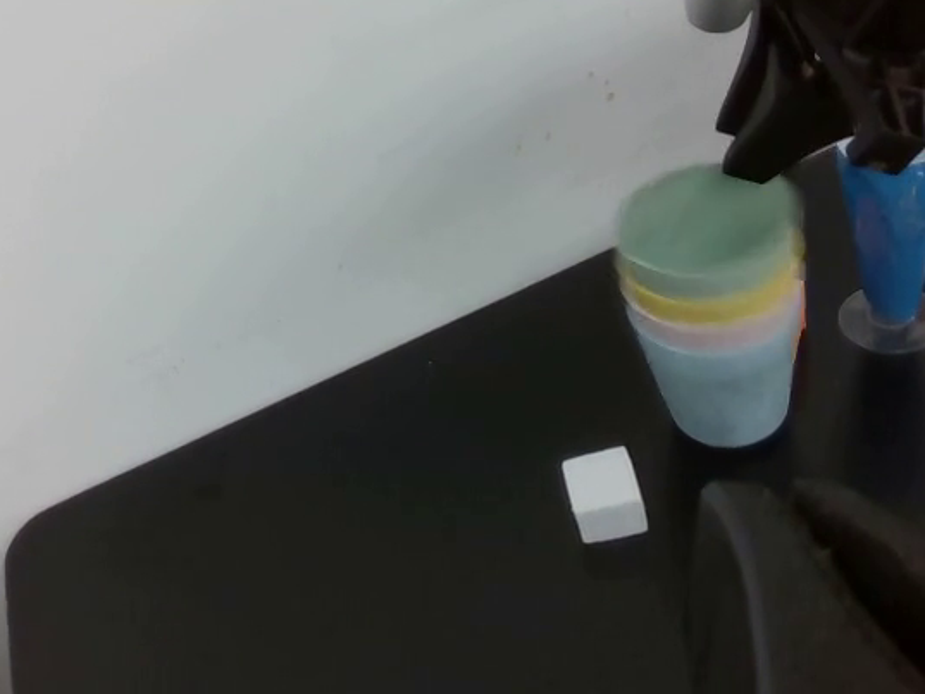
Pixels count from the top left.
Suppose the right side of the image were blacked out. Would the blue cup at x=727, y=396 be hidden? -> yes
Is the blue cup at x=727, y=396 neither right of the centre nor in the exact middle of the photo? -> no
